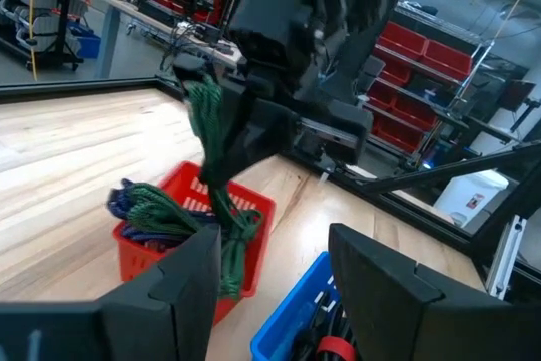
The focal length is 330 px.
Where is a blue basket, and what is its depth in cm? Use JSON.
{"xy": [271, 346], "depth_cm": 22.8}
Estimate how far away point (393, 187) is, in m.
0.608
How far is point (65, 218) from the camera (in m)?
0.303
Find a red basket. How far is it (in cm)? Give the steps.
Position in the image: (444, 59)
Endpoints: (424, 51), (470, 70)
Span in pixels = sqrt((470 - 424)^2 + (70 - 51)^2) = 50 px
Actual span: about 49.6 cm
Distance = focal length * actual span / span in pixels = 330 * 49.6 / 50 = 327.4 cm
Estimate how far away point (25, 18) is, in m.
2.390
